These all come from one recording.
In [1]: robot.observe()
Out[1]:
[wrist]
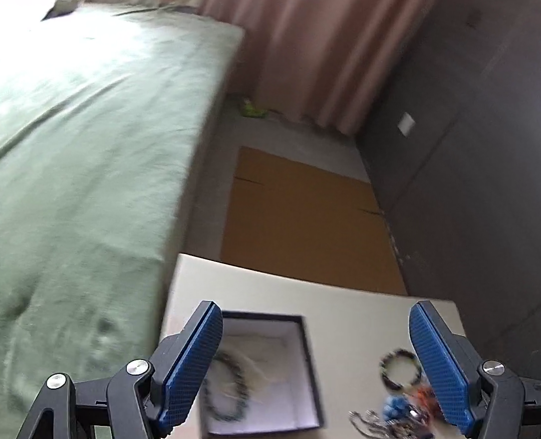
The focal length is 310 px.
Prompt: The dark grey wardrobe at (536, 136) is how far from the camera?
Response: Seen from the camera, the dark grey wardrobe at (536, 136) lies at a depth of 23.2 in.

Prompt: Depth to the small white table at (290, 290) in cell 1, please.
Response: Looking through the camera, the small white table at (290, 290) in cell 1 is about 14.9 in away.

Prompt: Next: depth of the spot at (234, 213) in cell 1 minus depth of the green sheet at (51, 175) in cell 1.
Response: How much farther the spot at (234, 213) in cell 1 is than the green sheet at (51, 175) in cell 1 from the camera: 27.1 in.

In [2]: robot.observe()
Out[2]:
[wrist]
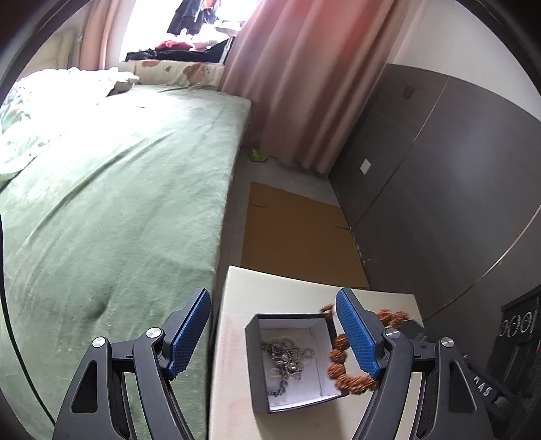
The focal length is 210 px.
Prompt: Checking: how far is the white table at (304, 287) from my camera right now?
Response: The distance between the lens and the white table at (304, 287) is 13.2 in.

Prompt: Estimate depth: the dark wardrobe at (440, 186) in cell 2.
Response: The camera is separated from the dark wardrobe at (440, 186) in cell 2 by 26.0 in.

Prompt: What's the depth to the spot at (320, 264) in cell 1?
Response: The spot at (320, 264) in cell 1 has a depth from the camera of 39.9 in.

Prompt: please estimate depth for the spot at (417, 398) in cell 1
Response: The z-distance from the camera to the spot at (417, 398) in cell 1 is 11.9 in.

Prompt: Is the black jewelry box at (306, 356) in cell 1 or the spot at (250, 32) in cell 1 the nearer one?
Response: For the black jewelry box at (306, 356) in cell 1 versus the spot at (250, 32) in cell 1, closer to the camera is the black jewelry box at (306, 356) in cell 1.

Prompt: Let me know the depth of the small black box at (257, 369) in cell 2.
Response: The distance between the lens and the small black box at (257, 369) in cell 2 is 7.5 in.

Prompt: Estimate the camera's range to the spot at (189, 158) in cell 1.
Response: Measured from the camera, the spot at (189, 158) in cell 1 is 20.1 in away.

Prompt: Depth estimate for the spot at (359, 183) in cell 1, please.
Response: The distance between the lens and the spot at (359, 183) in cell 1 is 57.3 in.

